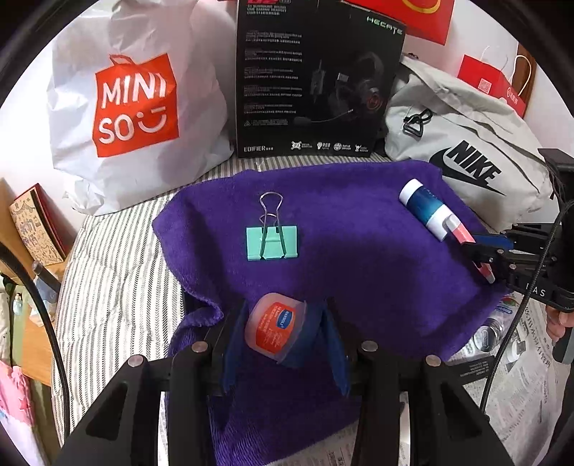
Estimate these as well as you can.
foreground pick, the spot at (216, 300) vs the spot at (367, 377) ... the spot at (367, 377)
the spot at (199, 76) depth from viewpoint ... 14.0 cm
the spot at (123, 325) depth estimate ... 14.2 cm
depth to the spot at (107, 183) ... 17.0 cm
